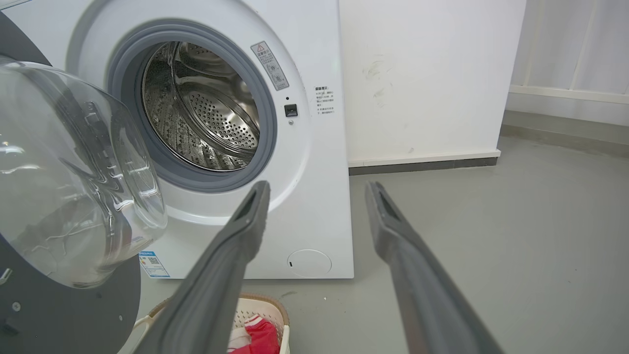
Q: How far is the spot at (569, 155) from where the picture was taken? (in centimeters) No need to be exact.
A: 109 centimeters
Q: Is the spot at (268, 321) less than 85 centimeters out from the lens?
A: yes
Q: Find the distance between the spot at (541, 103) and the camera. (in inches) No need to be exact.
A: 52 inches
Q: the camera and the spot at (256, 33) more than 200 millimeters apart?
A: yes
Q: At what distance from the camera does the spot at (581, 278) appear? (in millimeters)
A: 585 millimeters
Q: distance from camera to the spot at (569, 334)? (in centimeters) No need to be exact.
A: 48 centimeters
